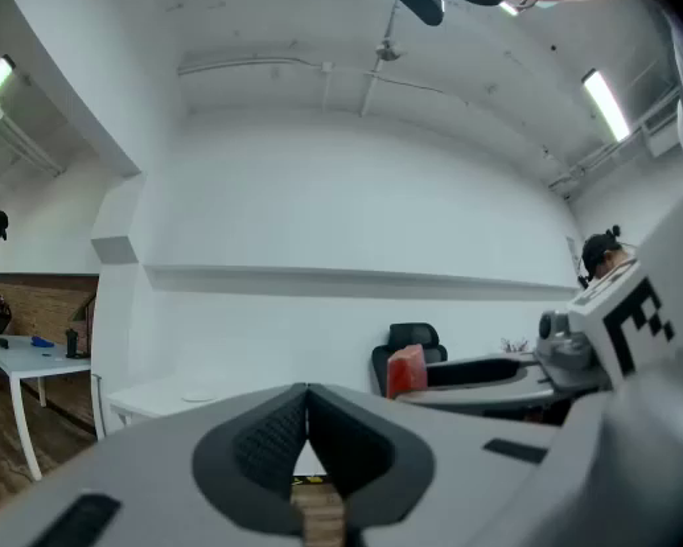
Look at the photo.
The camera's distance to point (270, 223) comes out to 1.19 m.
Point (233, 369) and point (230, 185) differ in depth, and the closer of them is point (233, 369).
From the viewpoint of this photo, point (426, 120) is 1.79 m away.
